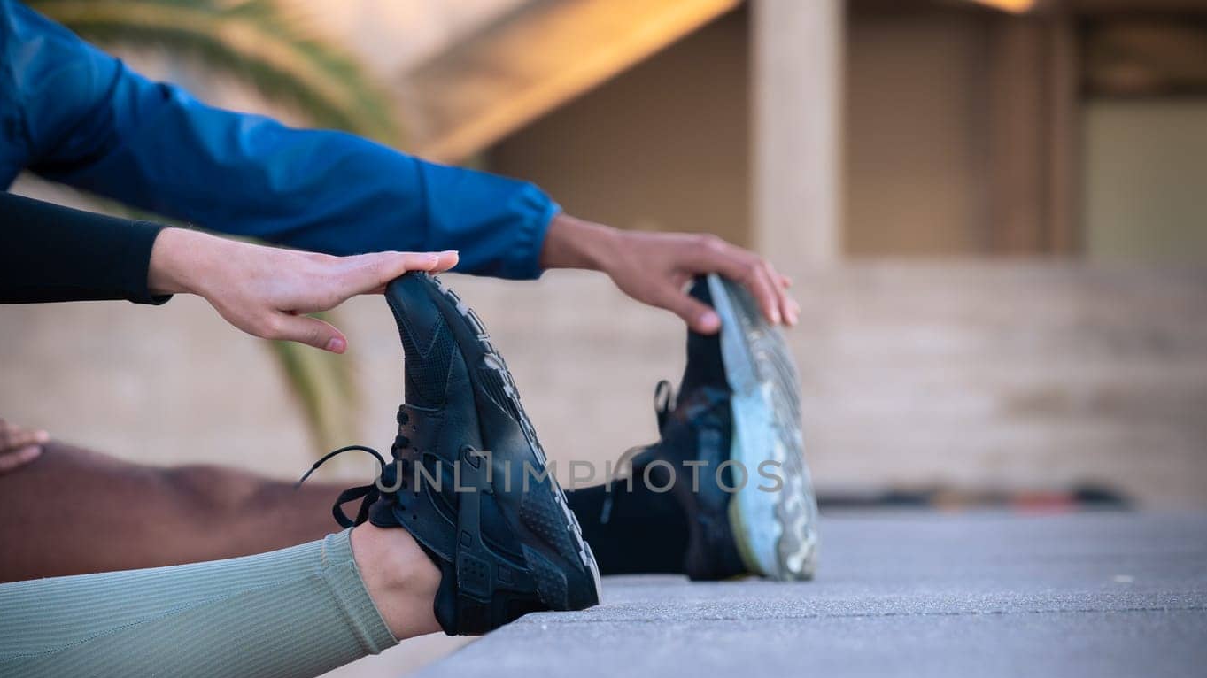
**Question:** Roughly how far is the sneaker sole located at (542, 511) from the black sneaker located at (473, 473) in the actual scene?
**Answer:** Just about 0.05 meters.

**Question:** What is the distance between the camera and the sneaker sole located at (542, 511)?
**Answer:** 1.32 meters.

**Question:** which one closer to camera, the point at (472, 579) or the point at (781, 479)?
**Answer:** The point at (472, 579) is closest.

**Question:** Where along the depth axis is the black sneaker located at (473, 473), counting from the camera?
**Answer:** It's roughly 1.32 meters from the lens.

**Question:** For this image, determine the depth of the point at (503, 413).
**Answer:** Depth: 1.34 meters.

